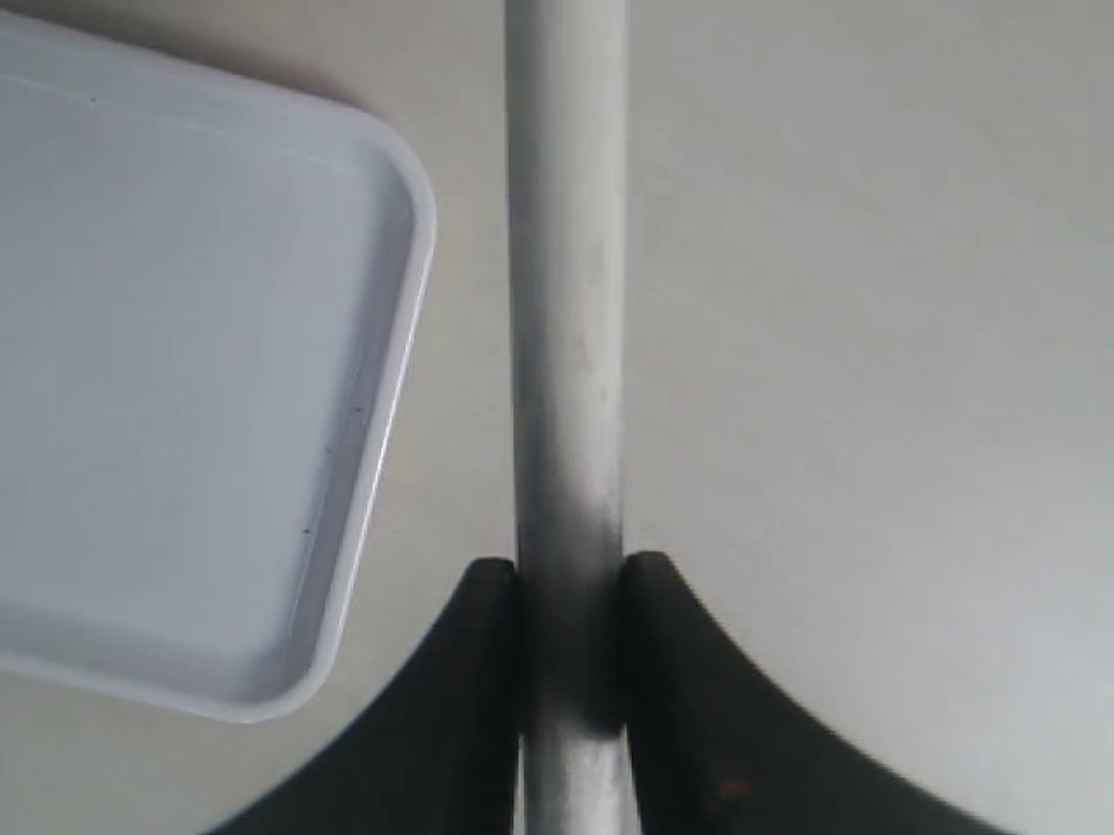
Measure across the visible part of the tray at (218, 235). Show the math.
Actual size ≈ 20.1 cm
Opposite edges: (86, 685), (229, 76)
Size in pixels = √((229 - 86)² + (685 - 76)²) = 626 px
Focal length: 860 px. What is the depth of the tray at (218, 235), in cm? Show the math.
Distance = focal length · actual size / size in pixels = 860 · 20.1 / 626 = 27.6 cm
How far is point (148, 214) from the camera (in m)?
0.258
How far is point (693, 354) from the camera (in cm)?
27.0
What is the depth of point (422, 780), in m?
0.068
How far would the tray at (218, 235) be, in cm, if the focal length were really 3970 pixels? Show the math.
Distance = focal length · actual size / size in pixels = 3970 · 20.1 / 626 = 127.5 cm
